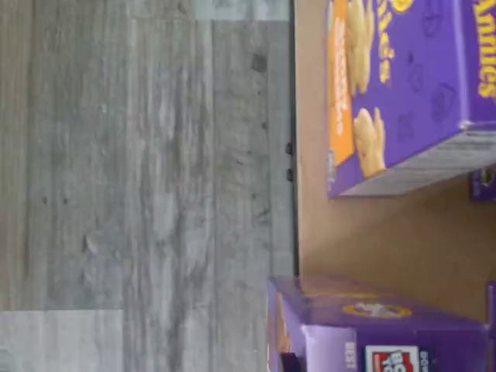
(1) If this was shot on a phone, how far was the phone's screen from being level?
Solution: roughly 8 deg
